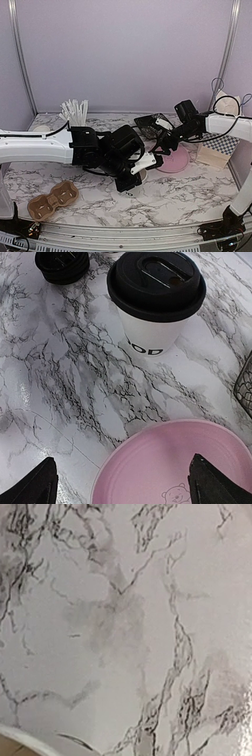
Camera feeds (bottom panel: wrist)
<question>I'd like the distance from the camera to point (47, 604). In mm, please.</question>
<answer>261</answer>
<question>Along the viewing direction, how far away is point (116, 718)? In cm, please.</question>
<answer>24.5</answer>
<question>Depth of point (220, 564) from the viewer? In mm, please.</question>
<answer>265</answer>
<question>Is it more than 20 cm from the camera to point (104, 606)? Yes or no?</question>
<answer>yes</answer>
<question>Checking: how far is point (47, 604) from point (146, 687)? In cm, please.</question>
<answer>8.5</answer>
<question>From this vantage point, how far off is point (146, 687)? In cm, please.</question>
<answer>24.9</answer>
